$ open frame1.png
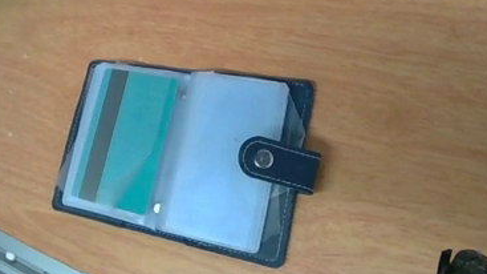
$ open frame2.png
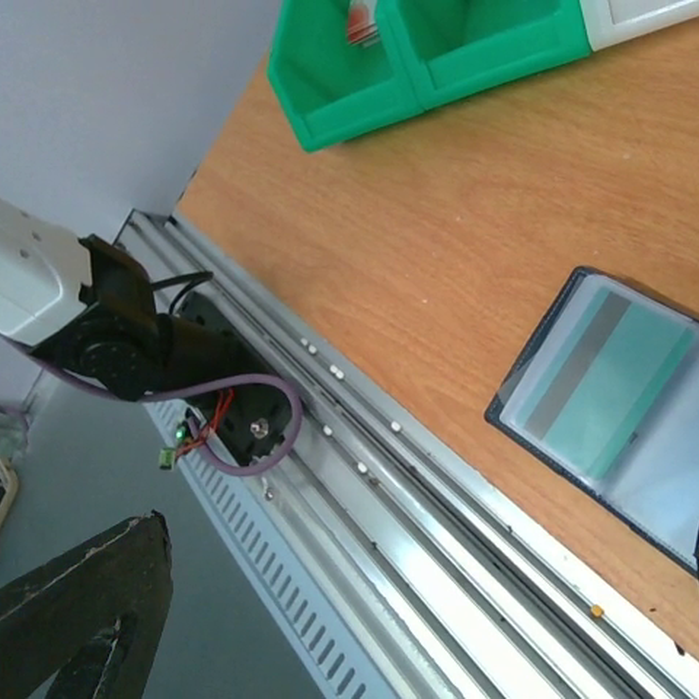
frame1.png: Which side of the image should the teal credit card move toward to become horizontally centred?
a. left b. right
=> b.
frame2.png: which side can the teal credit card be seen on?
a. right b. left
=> a.
